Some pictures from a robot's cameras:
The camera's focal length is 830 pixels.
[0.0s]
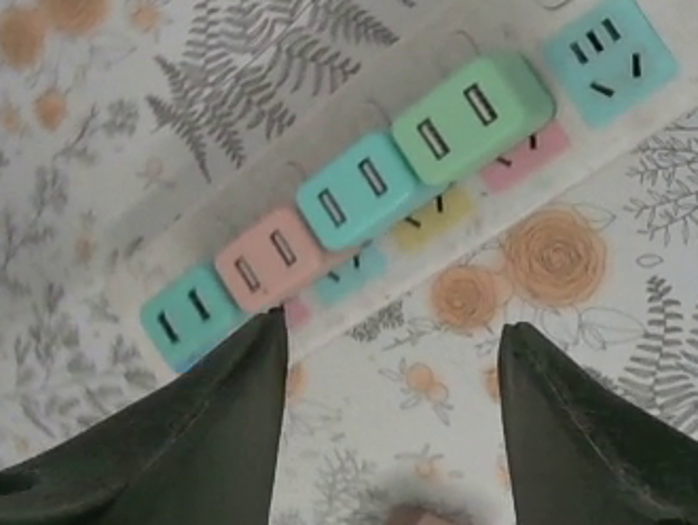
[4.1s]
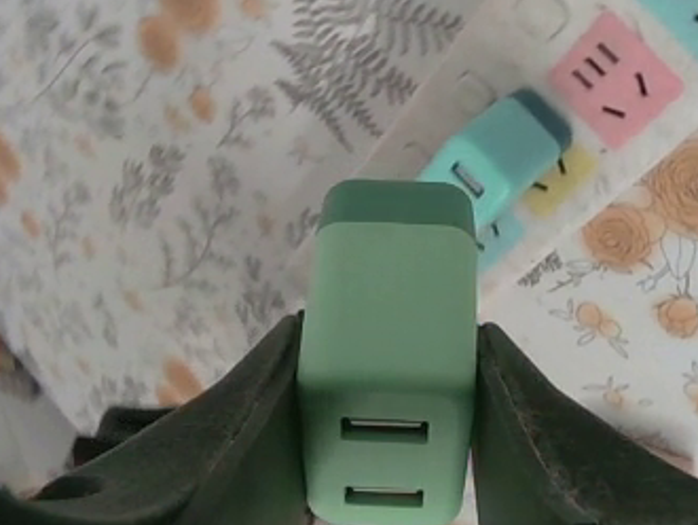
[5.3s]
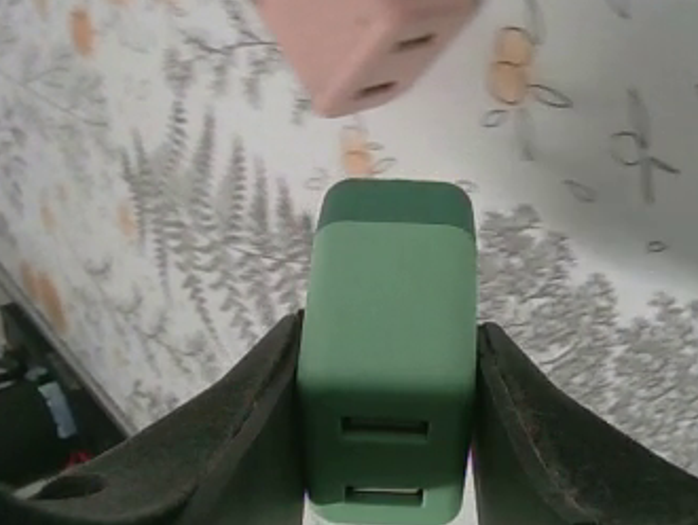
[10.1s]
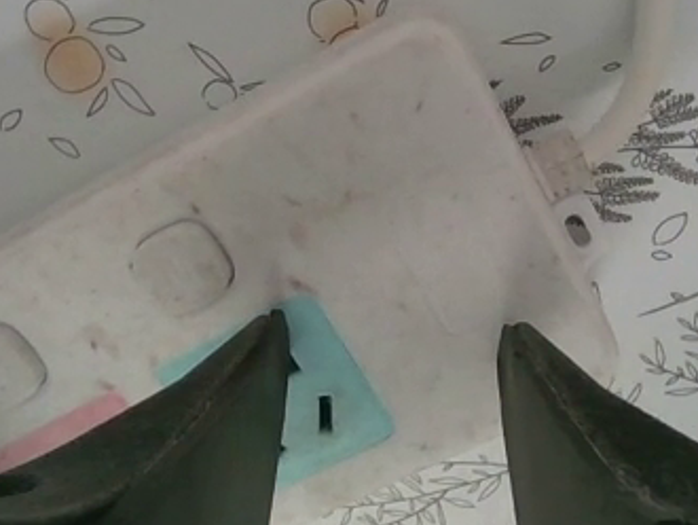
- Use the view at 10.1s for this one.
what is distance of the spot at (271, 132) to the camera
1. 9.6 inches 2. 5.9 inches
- 2
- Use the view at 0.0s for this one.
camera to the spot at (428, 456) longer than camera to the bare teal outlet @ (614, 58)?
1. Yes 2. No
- 1
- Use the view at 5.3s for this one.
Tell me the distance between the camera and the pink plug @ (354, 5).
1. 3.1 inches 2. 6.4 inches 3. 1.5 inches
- 2
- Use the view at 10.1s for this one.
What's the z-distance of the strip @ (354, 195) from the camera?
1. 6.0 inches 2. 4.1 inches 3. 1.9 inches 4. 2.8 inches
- 1
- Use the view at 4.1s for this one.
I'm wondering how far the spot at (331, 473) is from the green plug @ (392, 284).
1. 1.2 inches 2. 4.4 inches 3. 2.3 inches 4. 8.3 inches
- 1
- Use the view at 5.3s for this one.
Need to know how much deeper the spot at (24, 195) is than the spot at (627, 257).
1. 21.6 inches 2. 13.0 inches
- 2
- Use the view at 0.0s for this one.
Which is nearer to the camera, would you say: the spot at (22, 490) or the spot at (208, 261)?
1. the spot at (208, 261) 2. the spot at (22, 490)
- 2
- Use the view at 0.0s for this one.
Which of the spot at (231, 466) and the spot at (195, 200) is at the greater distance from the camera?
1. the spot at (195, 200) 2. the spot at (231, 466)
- 1
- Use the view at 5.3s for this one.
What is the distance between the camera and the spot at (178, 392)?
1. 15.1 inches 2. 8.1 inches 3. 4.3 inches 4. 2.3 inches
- 1
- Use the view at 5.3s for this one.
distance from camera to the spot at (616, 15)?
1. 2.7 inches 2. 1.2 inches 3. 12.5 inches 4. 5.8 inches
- 4
